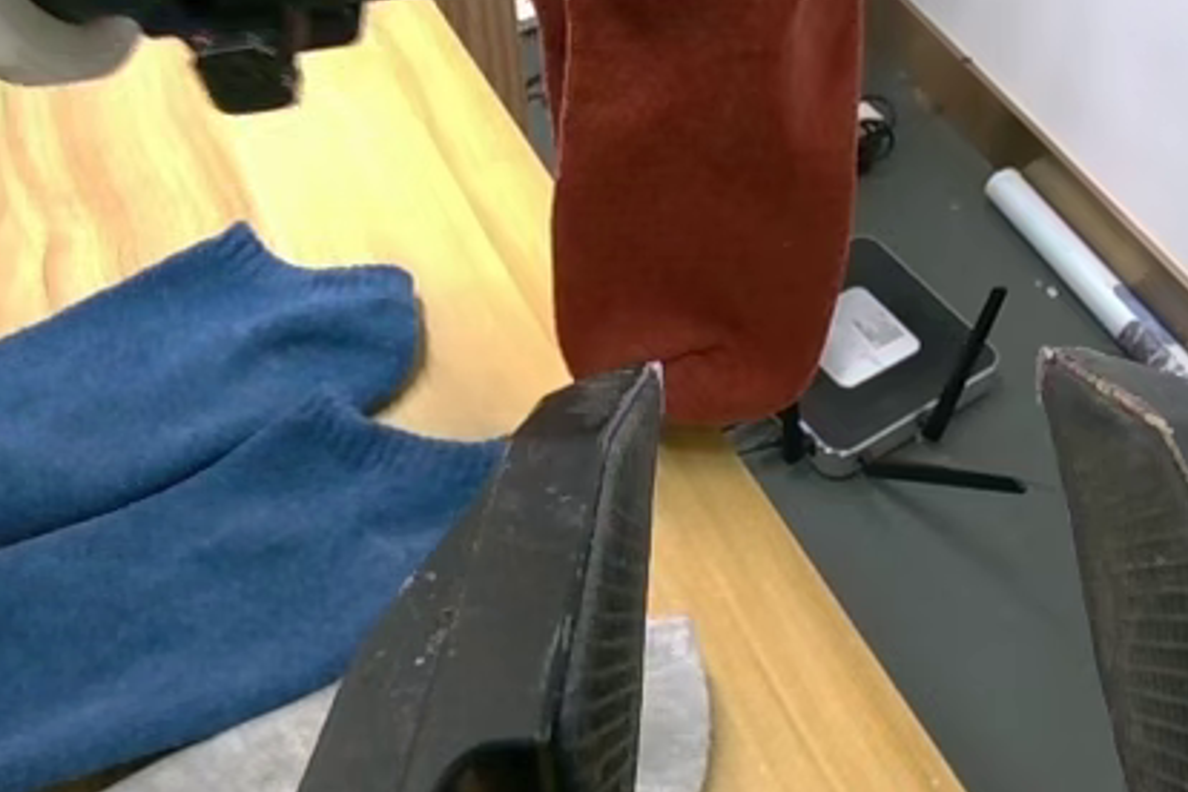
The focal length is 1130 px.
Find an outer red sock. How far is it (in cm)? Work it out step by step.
Position in the image: (704, 190)
Edge pixels: (560, 151), (852, 164)
Size in the image = sqrt((852 - 560)**2 + (164 - 151)**2) = 292 px
Physical size ~ 8.3 cm
Depth = focal length * physical size / size in the image = 1130 * 8.3 / 292 = 32.1 cm
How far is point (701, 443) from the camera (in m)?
0.36
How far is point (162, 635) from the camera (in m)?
0.30
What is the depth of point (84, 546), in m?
0.31
